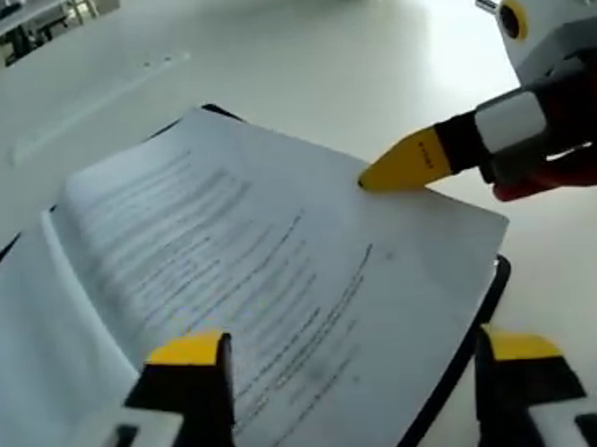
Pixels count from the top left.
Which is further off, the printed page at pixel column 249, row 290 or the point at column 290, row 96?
The point at column 290, row 96

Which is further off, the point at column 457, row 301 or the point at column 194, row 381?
The point at column 457, row 301

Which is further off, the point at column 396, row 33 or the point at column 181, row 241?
The point at column 396, row 33

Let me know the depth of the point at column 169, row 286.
0.194m

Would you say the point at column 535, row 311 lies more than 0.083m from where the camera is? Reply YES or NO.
YES

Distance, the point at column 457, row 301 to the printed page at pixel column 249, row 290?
0.116m

